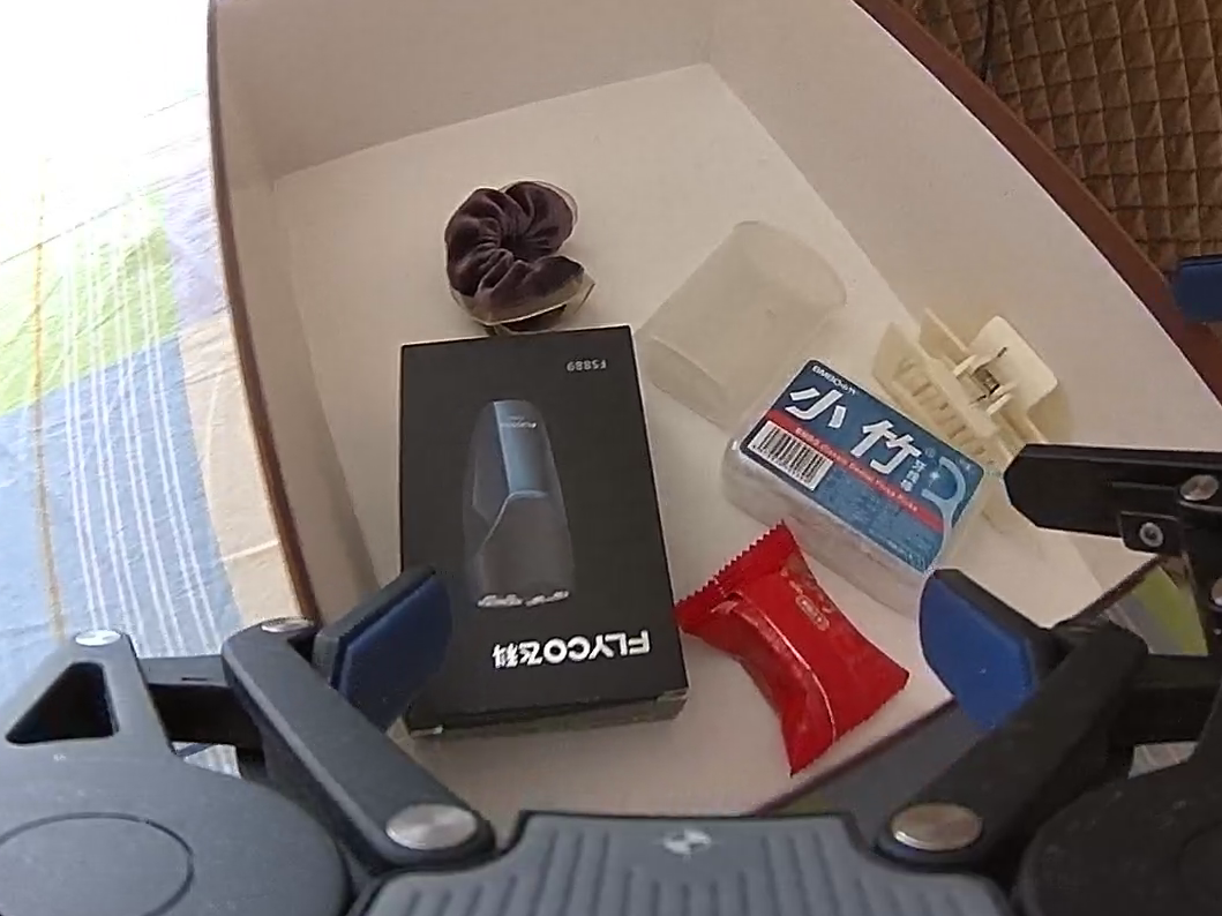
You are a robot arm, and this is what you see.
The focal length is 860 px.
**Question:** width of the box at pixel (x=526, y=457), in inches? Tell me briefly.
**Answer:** About 3.1 in, judging by the image.

